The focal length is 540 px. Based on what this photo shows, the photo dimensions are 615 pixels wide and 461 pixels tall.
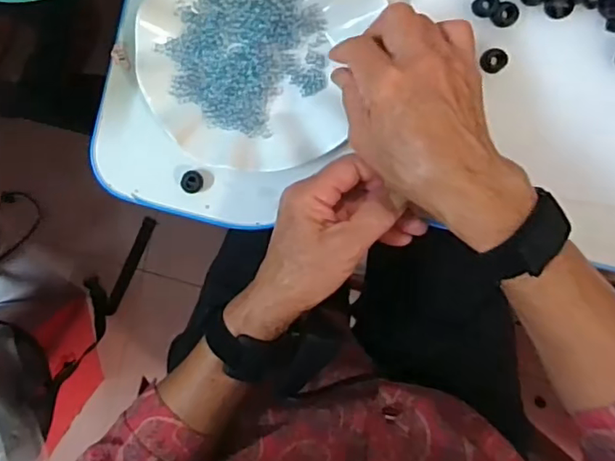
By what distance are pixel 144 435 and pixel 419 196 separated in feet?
0.858

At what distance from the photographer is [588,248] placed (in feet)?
1.551

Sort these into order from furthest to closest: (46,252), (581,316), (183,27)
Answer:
(46,252)
(183,27)
(581,316)

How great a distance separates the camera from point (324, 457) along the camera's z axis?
40.8 cm

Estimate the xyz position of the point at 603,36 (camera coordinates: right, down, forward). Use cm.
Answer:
(20.6, -14.2, 42.9)

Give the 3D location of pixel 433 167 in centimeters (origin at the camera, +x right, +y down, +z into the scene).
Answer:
(6.9, -3.8, 33.0)

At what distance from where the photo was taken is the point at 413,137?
32.8 cm

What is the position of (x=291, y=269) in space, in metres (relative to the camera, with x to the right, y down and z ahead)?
(-0.014, 0.025, 0.366)

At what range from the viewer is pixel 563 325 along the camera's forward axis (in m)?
0.346

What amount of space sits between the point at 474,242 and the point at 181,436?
9.63 inches

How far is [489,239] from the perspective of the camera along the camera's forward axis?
338 millimetres

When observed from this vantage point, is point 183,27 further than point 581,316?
Yes

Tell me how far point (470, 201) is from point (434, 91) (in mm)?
67

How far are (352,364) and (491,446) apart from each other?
0.396ft

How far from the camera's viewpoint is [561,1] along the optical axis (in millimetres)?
411

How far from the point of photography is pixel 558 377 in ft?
1.230

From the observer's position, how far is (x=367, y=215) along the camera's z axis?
0.372m

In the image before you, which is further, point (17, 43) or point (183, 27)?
point (17, 43)

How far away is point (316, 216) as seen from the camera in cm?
36.9

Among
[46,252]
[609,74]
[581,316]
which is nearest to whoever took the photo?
[581,316]

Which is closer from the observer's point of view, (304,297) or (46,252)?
(304,297)

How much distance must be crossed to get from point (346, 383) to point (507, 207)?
0.795 feet

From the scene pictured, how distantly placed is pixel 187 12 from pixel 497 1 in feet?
0.733
